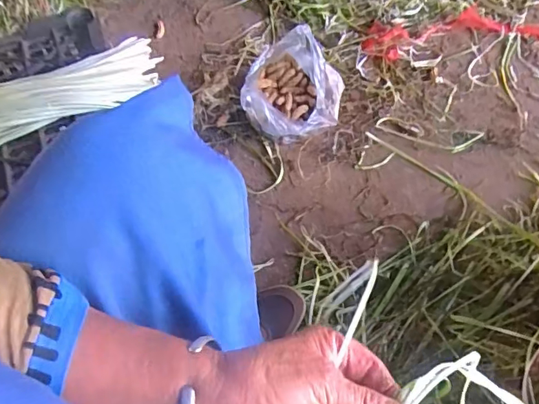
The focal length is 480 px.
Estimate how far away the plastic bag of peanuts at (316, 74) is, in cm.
93.0
